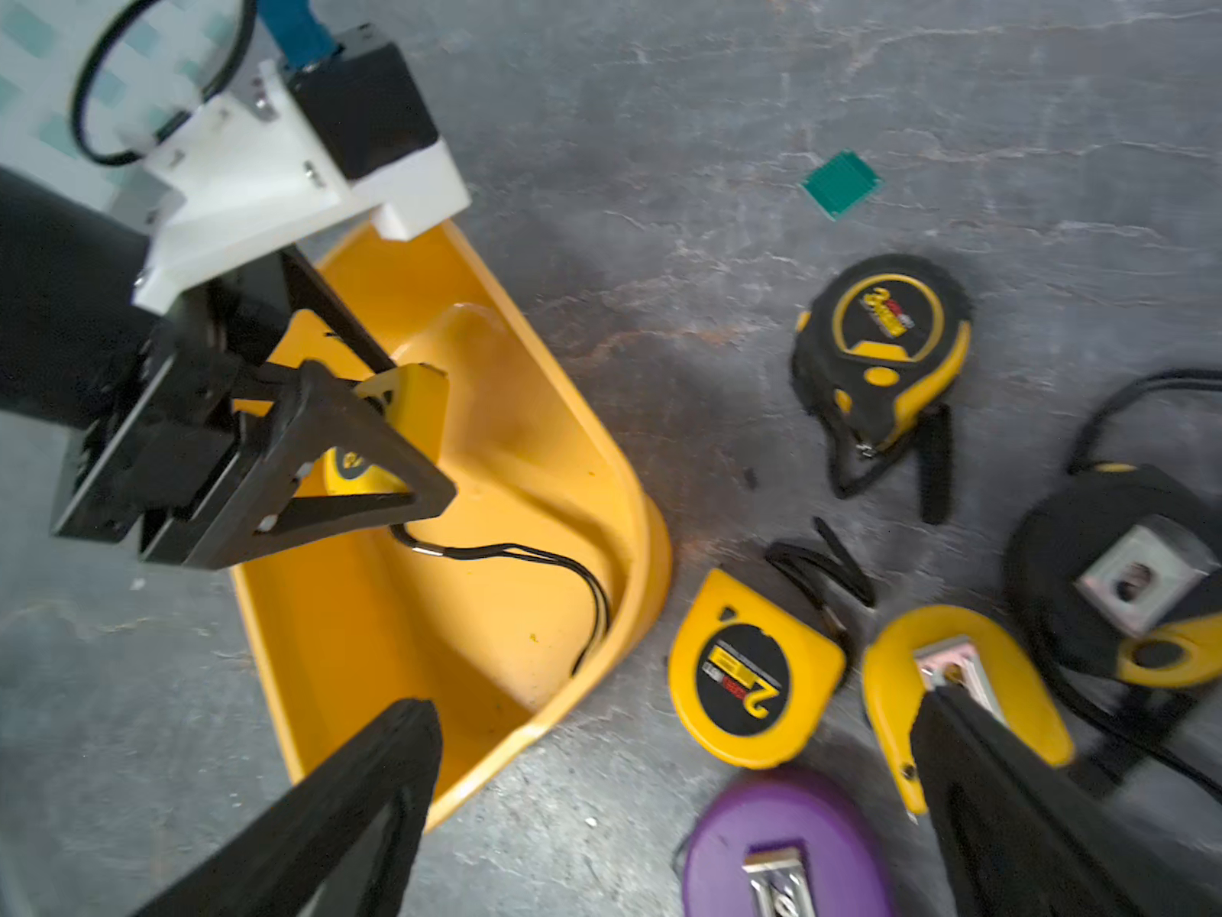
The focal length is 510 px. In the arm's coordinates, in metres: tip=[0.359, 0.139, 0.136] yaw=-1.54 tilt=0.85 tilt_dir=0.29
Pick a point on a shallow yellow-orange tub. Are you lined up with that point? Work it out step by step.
Shallow yellow-orange tub: pixel (373, 622)
Where the gripper would land if it went straight down: (754, 691)
Gap right in the image: about -0.191 m
Gap up in the image: about 0.024 m
Image right, in the arm's axes = (cos(yaw), sin(yaw)) = (cos(-1.54), sin(-1.54)) = (0.031, -1.000)
Image up, in the arm's axes = (-sin(yaw), cos(yaw)) = (1.000, 0.031)
Move = gap right * image right + gap up * image up = -0.191 * (0.031, -1.000) + 0.024 * (1.000, 0.031) = (0.018, 0.192) m
Target = tip + move = (0.359, 0.139) + (0.018, 0.192) = (0.377, 0.331) m
Length of the move = sqrt(0.018^2 + 0.192^2) = 0.193 m
Lined up (within 0.02 m)? 0.193 >= 0.02, so no
